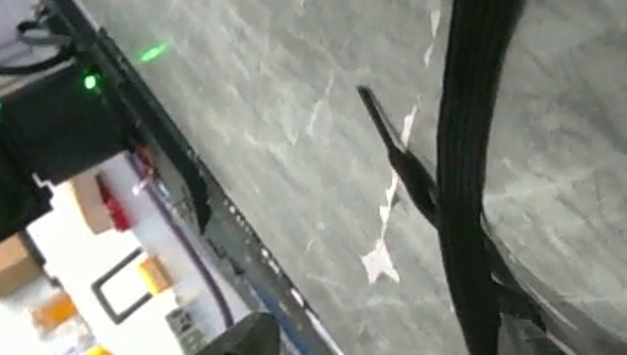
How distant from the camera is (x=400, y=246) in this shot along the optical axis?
246 mm

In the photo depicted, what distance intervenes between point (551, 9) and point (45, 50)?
53.3 cm

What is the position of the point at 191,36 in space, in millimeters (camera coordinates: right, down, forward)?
(-48, -57, 329)

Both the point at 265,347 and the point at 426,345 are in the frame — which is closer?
the point at 265,347

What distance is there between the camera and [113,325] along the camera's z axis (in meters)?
1.891

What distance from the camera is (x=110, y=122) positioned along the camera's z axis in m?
0.494

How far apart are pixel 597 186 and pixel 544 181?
0.66 inches

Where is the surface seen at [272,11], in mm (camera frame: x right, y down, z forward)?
(-11, -50, 240)

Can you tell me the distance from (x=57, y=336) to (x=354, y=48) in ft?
6.329

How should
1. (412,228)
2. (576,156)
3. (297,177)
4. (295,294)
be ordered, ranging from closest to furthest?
1. (576,156)
2. (412,228)
3. (297,177)
4. (295,294)

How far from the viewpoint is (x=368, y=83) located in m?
0.208

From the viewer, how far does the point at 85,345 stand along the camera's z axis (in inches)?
77.45

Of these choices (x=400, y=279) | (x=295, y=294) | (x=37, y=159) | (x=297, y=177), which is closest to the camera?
(x=400, y=279)

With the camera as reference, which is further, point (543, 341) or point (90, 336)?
point (90, 336)

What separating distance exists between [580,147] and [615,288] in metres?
0.034

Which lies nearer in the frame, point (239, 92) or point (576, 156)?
point (576, 156)

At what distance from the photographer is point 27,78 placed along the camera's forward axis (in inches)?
20.05

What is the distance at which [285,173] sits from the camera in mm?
315

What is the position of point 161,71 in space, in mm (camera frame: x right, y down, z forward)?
(-75, -53, 408)

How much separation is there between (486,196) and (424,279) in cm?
6.6

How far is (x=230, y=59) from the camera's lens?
30.0 cm

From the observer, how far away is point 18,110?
0.474 meters

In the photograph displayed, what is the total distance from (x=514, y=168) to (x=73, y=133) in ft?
1.215
